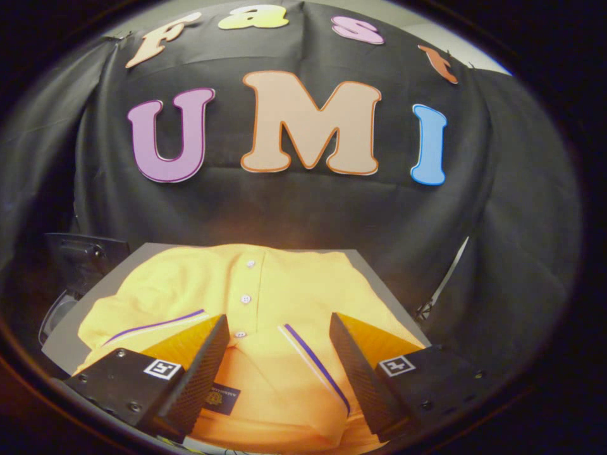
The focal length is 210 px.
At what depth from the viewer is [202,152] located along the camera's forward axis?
43.9cm

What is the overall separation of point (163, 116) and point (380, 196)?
64.3 cm

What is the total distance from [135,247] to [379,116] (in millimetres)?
872

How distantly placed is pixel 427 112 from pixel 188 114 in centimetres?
65.5

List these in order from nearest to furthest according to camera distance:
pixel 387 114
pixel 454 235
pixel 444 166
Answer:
pixel 387 114 < pixel 444 166 < pixel 454 235

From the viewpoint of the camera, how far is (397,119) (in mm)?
439

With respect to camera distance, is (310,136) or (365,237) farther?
(365,237)

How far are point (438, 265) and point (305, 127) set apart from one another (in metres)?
0.73

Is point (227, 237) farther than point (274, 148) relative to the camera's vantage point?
Yes

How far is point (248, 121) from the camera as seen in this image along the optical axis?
40.9 cm

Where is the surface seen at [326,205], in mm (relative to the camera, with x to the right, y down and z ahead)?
(59, -64, 521)

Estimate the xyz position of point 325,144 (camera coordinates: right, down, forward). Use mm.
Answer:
(55, -220, 442)

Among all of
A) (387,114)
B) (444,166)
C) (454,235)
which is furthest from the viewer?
(454,235)

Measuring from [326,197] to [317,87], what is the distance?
0.32 meters

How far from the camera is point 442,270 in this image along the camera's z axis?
71.5cm

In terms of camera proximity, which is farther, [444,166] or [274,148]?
[444,166]

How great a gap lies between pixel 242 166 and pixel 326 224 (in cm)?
27.2

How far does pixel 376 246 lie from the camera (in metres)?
0.59

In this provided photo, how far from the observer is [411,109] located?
427mm

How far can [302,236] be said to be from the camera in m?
0.55

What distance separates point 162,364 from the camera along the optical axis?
0.05 m

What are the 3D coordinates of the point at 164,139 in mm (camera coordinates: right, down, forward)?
(-366, -282, 419)

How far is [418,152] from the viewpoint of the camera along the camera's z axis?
48.3 centimetres
